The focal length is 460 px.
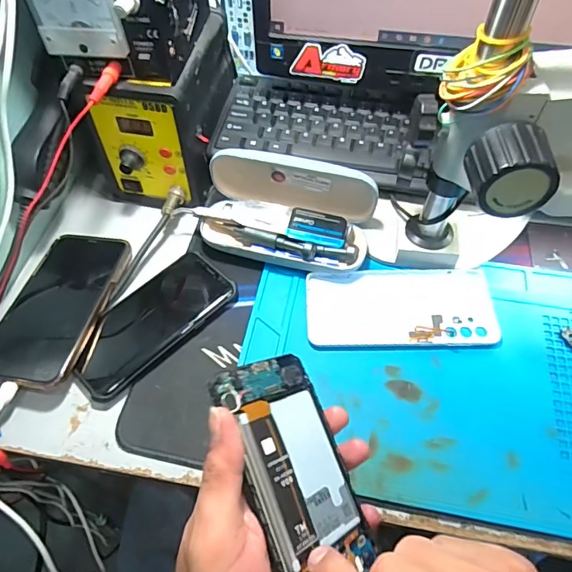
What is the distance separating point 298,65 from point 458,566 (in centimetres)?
42.1

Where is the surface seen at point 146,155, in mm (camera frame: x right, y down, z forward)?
(-134, -125, 438)

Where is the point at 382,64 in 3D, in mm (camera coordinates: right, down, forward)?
(91, -209, 433)

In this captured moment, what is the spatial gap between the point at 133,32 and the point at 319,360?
0.30 m

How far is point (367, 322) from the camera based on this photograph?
0.41m

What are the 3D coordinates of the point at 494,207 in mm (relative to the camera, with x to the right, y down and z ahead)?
(139, -52, 305)

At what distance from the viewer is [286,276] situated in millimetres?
434

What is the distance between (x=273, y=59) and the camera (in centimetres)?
44.6

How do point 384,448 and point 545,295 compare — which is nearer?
point 384,448

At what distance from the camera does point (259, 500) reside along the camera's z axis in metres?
0.23

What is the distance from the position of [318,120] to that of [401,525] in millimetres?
377

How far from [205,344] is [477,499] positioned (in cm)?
24.1

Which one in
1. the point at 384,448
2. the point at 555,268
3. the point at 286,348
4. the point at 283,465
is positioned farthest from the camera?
the point at 555,268

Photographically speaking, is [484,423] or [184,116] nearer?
[484,423]

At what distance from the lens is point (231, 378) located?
0.834ft

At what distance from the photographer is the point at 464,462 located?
1.116 feet

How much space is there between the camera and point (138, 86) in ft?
1.26

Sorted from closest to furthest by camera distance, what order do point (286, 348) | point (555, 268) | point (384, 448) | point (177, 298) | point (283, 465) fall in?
1. point (283, 465)
2. point (384, 448)
3. point (286, 348)
4. point (555, 268)
5. point (177, 298)

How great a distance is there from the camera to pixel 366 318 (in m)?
0.41

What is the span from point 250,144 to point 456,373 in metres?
0.29

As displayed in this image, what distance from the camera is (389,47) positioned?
41.8 cm

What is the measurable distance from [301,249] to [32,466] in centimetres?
31.7

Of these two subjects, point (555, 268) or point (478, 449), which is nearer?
point (478, 449)
